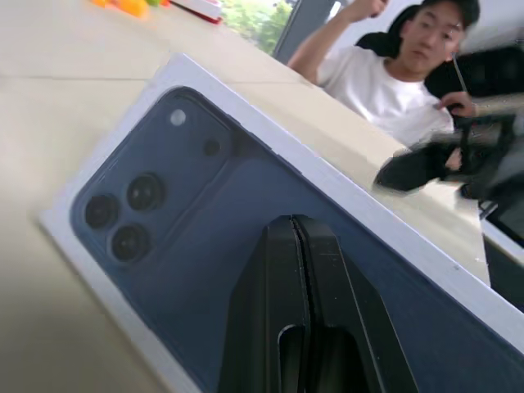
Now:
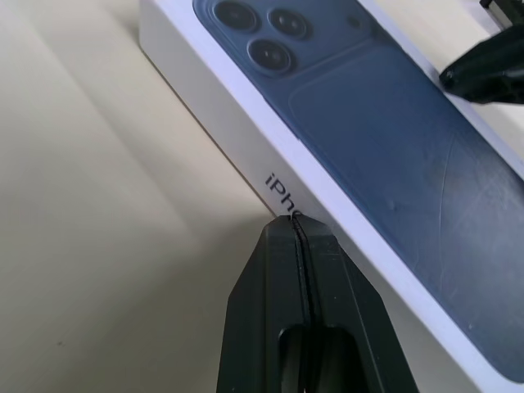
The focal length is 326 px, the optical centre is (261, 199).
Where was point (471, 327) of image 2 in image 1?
out of view
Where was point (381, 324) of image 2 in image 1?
on the gripper
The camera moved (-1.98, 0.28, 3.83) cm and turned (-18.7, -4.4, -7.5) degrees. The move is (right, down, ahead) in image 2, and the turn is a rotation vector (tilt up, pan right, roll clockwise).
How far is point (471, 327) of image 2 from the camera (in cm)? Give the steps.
Match in image 1: out of view, so can't triangulate
Depth by eye ≈ 8.6 cm
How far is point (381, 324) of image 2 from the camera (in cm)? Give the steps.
Match in image 1: it moves with the camera, so can't triangulate
Depth by eye ≈ 6.0 cm
